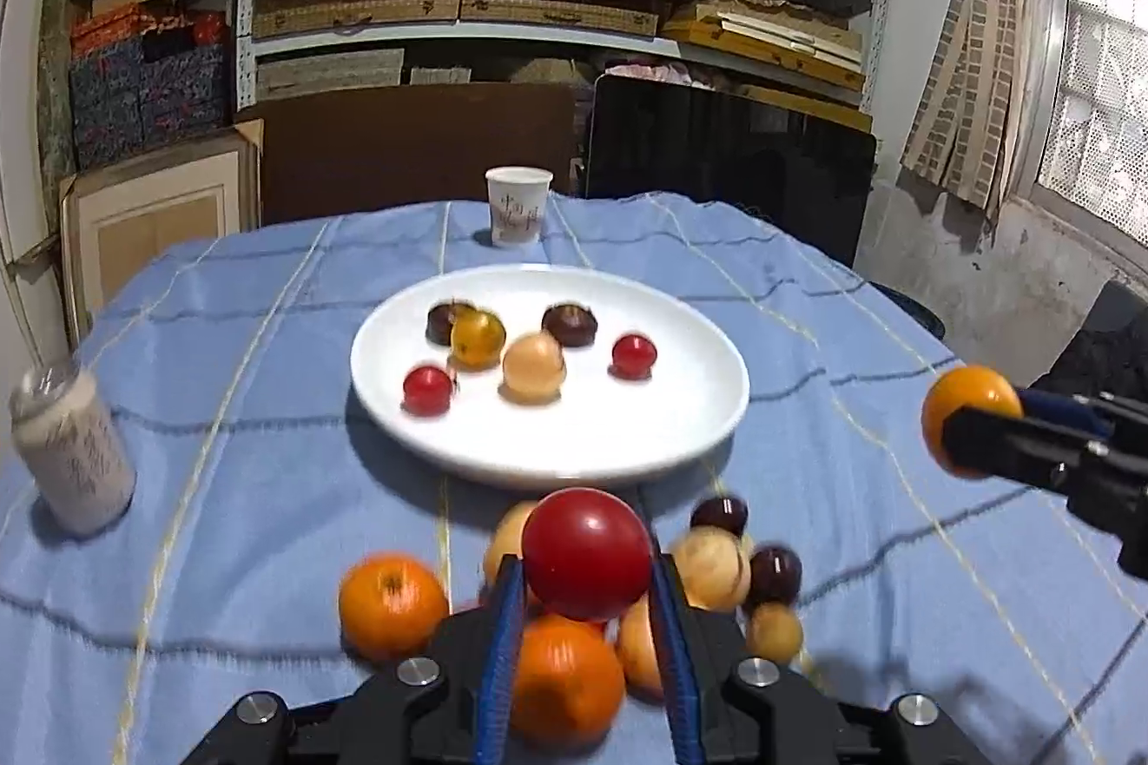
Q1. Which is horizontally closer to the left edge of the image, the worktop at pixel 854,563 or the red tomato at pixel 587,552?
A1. the red tomato

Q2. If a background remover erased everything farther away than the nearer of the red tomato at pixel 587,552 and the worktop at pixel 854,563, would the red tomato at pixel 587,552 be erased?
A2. no

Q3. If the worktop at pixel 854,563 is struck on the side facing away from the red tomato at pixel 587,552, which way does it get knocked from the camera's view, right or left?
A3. left

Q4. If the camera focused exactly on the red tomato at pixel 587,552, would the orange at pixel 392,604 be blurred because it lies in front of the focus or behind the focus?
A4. behind the focus

